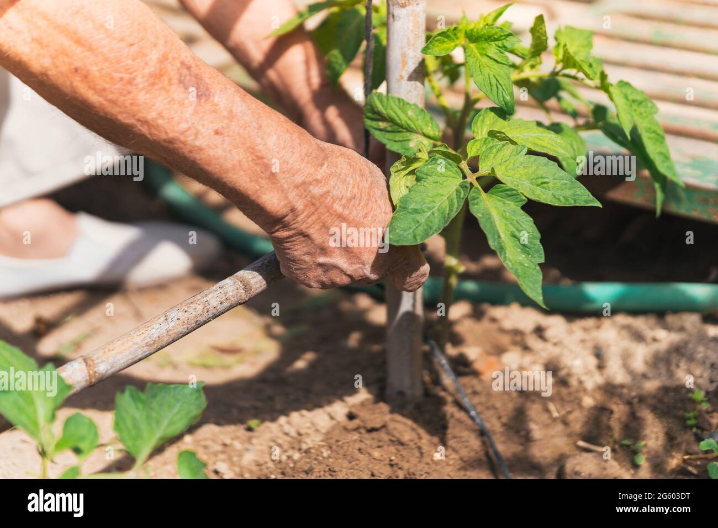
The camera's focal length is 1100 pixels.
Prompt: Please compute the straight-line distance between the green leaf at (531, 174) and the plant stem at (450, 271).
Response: 9.7 inches

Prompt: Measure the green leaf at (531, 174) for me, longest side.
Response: 4.1 inches or so.

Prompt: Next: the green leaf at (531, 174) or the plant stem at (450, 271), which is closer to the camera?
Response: The green leaf sits closer.

